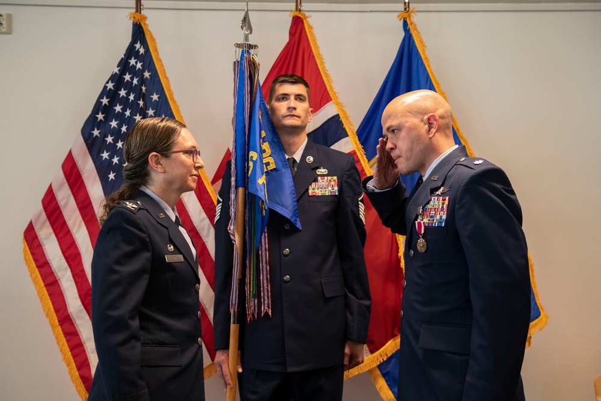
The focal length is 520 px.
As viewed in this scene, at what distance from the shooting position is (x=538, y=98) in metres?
3.05

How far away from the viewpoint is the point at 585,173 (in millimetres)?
3020

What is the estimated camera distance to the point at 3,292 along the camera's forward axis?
9.16ft

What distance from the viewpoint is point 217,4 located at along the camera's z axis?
2984 millimetres

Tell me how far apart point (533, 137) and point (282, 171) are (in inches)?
64.4

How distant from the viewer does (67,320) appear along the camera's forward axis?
2557 mm

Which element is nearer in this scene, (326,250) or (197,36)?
(326,250)

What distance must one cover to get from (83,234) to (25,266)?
0.48 m

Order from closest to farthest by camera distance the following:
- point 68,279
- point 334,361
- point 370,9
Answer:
point 334,361 → point 68,279 → point 370,9

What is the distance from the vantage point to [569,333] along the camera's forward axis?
2.96 m

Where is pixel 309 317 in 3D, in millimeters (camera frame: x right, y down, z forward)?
(39, 491, 2162)

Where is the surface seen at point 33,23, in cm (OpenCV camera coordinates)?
(-150, -99, 291)

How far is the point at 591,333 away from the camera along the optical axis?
9.68 ft

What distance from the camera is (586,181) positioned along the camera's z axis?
3.01 metres

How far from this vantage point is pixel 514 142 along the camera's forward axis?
9.95ft

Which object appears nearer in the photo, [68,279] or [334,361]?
[334,361]

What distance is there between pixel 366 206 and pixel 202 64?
1249mm

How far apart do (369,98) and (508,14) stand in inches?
38.7

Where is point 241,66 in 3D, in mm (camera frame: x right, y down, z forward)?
(-257, -583, 2246)

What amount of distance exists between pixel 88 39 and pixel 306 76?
1270 millimetres

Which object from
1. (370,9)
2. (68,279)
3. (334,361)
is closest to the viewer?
(334,361)

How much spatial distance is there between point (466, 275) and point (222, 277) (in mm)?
1123
